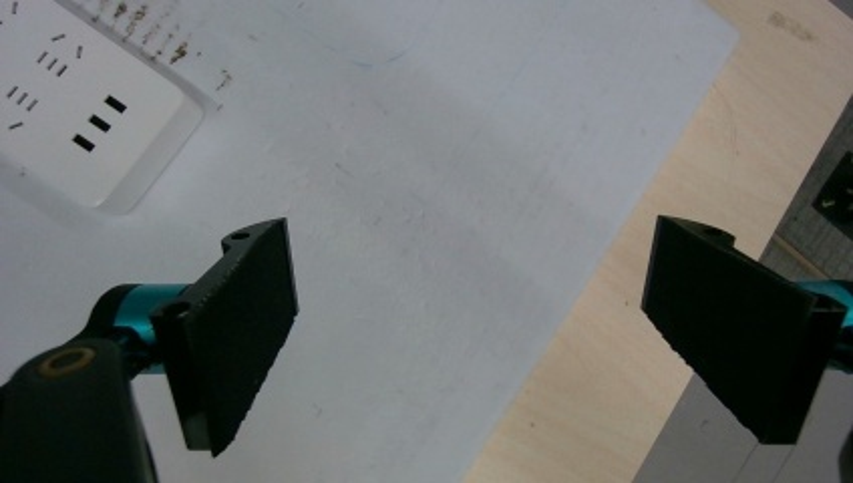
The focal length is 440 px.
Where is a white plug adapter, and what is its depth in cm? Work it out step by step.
Pixel: (99, 119)
Edge pixels: (25, 172), (113, 42)
Size in the image = √((113 - 25)² + (172 - 42)²) = 157 px
Physical size ≈ 8.9 cm
Distance = focal length × physical size / size in the image = 440 × 8.9 / 157 = 24.9 cm
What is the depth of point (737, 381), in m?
0.08
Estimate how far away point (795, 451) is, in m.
1.08
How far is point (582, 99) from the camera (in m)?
0.31
